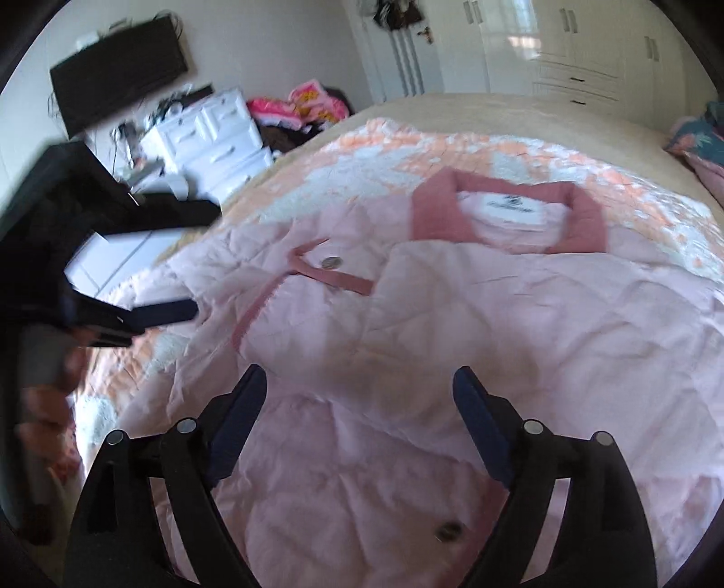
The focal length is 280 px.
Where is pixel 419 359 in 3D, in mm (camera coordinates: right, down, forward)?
(31, 33, 143)

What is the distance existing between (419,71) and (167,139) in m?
2.575

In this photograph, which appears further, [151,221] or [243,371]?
[243,371]

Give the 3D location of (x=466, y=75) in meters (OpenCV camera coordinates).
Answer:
(0.891, -1.857, 1.638)

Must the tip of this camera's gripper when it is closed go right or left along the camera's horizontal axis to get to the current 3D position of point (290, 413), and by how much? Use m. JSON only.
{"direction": "left", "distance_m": 0.048}

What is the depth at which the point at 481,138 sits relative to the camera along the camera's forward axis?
461mm

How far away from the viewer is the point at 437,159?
17.80 inches

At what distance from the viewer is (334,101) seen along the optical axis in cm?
170.6

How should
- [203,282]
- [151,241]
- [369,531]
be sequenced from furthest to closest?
1. [151,241]
2. [203,282]
3. [369,531]

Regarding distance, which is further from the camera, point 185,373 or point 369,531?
point 185,373

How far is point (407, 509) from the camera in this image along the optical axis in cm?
11.5

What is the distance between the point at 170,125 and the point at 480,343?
4.745 feet

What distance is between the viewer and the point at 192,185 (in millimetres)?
1076

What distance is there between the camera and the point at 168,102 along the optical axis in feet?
2.992

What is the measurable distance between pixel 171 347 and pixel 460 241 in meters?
0.336

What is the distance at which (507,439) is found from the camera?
63 mm

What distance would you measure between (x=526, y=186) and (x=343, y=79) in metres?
2.863

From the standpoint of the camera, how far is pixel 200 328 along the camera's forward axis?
0.242 m

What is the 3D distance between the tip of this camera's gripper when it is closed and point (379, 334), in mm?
35

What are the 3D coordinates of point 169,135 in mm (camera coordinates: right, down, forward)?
(-879, -744, 886)

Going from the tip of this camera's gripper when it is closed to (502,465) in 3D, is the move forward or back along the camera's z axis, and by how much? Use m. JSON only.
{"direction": "back", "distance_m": 0.068}

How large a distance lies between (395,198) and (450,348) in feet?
0.749

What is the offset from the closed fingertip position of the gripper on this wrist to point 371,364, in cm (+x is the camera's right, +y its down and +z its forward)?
(0.5, 0.0, 1.8)

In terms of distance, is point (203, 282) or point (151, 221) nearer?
point (151, 221)

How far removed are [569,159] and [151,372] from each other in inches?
28.97

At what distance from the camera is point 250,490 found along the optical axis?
13.2cm

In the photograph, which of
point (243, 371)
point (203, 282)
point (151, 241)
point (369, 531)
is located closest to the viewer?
point (369, 531)
